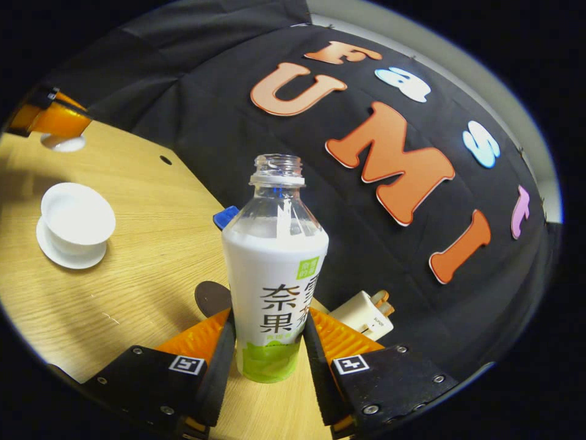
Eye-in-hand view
### In this image, is point (175, 93) over 20 cm away from the camera? Answer yes or no.
Yes

### I want to know how far point (256, 135) is from the camera.
Around 52 cm

### What's the 3D distance point (175, 93) to point (302, 326)?
Around 73 cm

### In this picture, how far from the camera is point (317, 137)?
Around 50 cm

